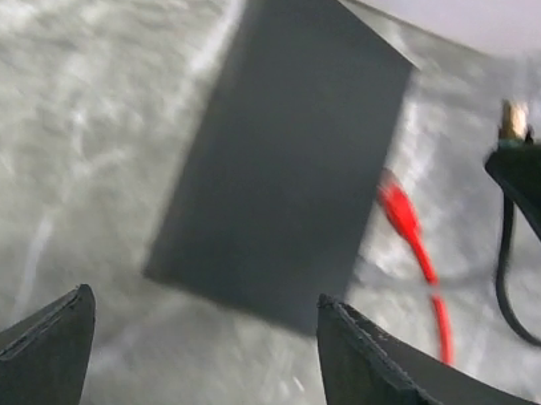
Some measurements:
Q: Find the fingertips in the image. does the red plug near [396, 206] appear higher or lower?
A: higher
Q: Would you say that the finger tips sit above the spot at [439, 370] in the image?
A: yes
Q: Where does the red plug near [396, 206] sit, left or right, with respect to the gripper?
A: right
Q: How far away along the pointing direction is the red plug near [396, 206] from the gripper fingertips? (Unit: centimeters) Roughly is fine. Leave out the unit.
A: 13
